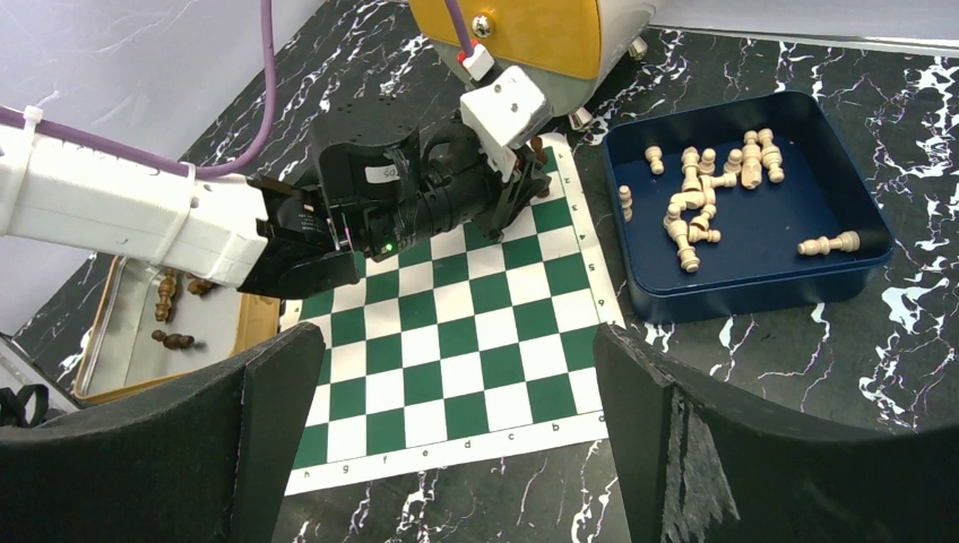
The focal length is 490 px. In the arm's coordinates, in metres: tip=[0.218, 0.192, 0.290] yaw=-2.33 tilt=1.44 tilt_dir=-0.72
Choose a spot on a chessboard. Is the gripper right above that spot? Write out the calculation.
Chessboard: at (457, 384)
Going straight down, the gripper lands at: (565, 484)
Gap right in the image: about -0.086 m
Gap up in the image: about 0.088 m
Image right, in the arm's axes = (cos(yaw), sin(yaw)) = (cos(-2.33), sin(-2.33)) = (-0.688, -0.725)
Image up, in the arm's axes = (-sin(yaw), cos(yaw)) = (0.725, -0.688)
Move = gap right * image right + gap up * image up = -0.086 * (-0.688, -0.725) + 0.088 * (0.725, -0.688) = (0.123, 0.002) m
Target = tip + move = (0.218, 0.192) + (0.123, 0.002) = (0.341, 0.194) m
Distance to move = sqrt(0.123^2 + 0.002^2) = 0.123 m
Lined up (within 0.02 m)? 0.123 >= 0.02, so no
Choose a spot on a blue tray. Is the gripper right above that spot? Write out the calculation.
Blue tray: at (770, 212)
Going straight down, the gripper lands at: (565, 484)
Gap right in the image: about 0.208 m
Gap up in the image: about 0.215 m
Image right, in the arm's axes = (cos(yaw), sin(yaw)) = (cos(-2.33), sin(-2.33)) = (-0.688, -0.725)
Image up, in the arm's axes = (-sin(yaw), cos(yaw)) = (0.725, -0.688)
Move = gap right * image right + gap up * image up = 0.208 * (-0.688, -0.725) + 0.215 * (0.725, -0.688) = (0.013, -0.299) m
Target = tip + move = (0.218, 0.192) + (0.013, -0.299) = (0.231, -0.107) m
Distance to move = sqrt(0.013^2 + (-0.299)^2) = 0.299 m
Lined up (within 0.02 m)? 0.299 >= 0.02, so no
